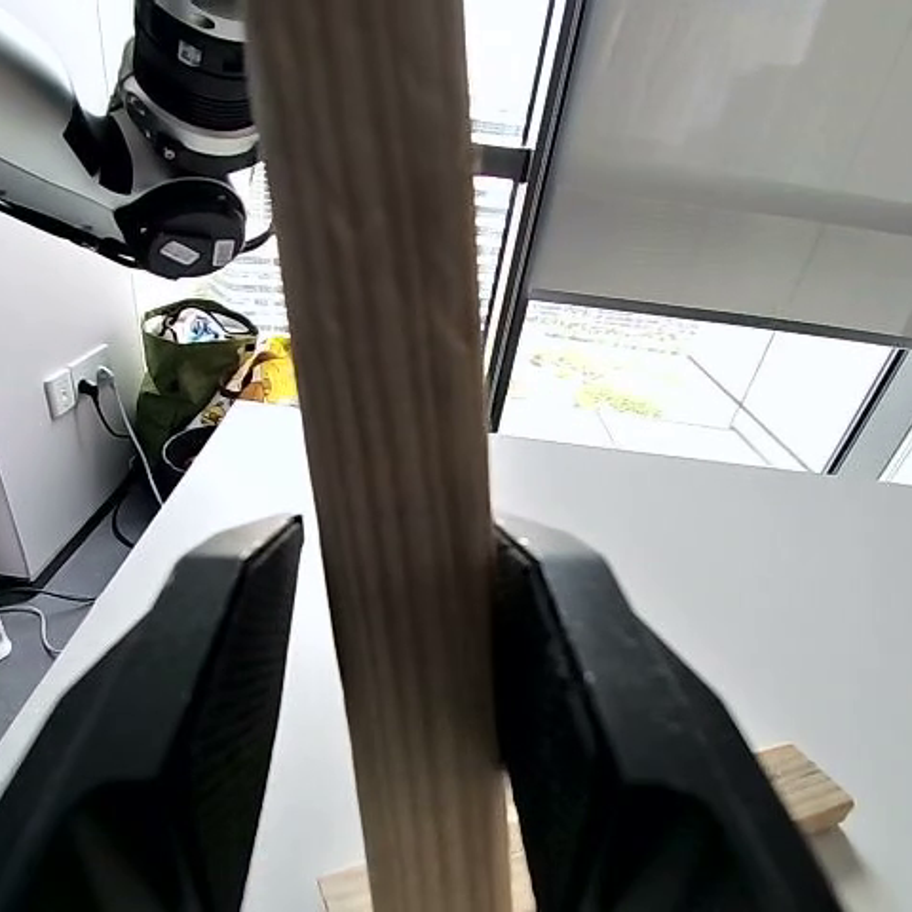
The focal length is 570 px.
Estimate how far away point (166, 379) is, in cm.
133.1
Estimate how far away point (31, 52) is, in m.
0.270
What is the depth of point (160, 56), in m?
0.262
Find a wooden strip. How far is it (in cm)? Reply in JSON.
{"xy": [361, 105], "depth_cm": 6.9}
